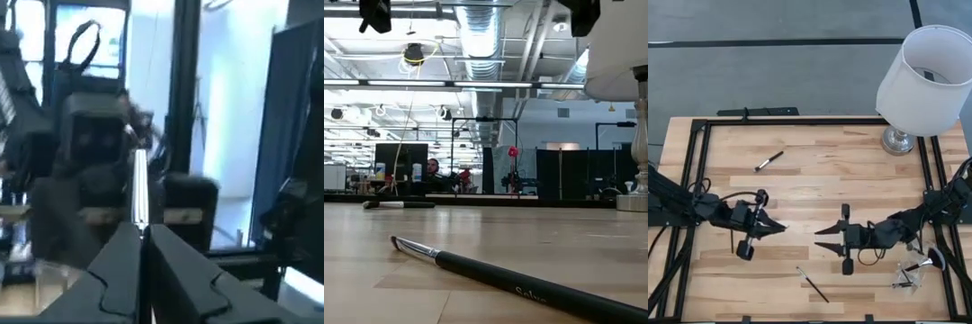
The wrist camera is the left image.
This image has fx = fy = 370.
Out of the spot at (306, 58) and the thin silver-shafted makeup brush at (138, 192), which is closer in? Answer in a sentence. Of the spot at (306, 58) and the thin silver-shafted makeup brush at (138, 192), nearest the camera position is the thin silver-shafted makeup brush at (138, 192).
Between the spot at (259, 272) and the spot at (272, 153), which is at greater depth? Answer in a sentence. Of the spot at (259, 272) and the spot at (272, 153), the one with the larger depth is the spot at (272, 153).
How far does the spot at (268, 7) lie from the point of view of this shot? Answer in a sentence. The spot at (268, 7) lies at roughly 3.69m from the camera.
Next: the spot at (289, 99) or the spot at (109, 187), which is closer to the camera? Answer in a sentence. Comparing the spot at (289, 99) with the spot at (109, 187), the nearer to the camera is the spot at (109, 187).
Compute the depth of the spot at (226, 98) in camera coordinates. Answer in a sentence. In camera coordinates, the spot at (226, 98) has a depth of 3.79m.
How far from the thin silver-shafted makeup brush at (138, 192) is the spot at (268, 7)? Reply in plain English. Straight-line distance, the spot at (268, 7) to the thin silver-shafted makeup brush at (138, 192): 3.98m.
